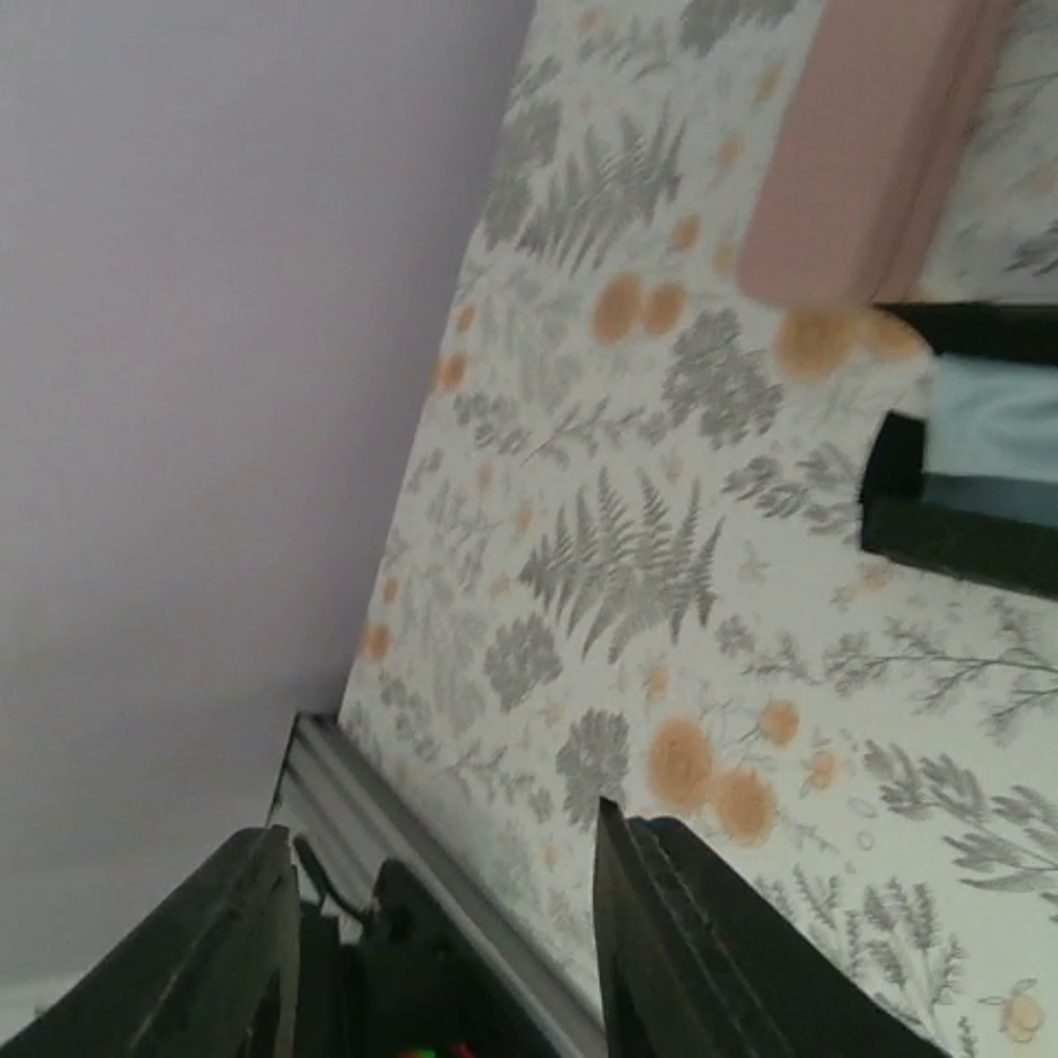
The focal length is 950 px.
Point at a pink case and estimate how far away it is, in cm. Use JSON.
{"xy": [904, 54], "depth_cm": 34.8}
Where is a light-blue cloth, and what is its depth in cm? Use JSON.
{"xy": [1028, 424], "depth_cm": 30.5}
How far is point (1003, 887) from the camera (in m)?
0.293
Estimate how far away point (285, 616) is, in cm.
76.6
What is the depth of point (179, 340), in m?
0.681
